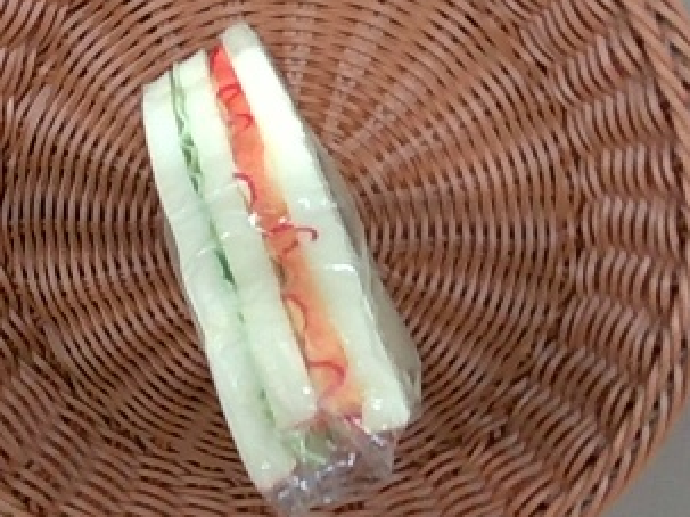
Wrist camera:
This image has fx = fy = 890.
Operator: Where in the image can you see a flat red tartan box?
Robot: Can't see any flat red tartan box
Operator: Point to a sandwich.
Robot: (276, 274)
Operator: Find the reddish-brown wicker basket and give the pixel.
Robot: (3, 151)
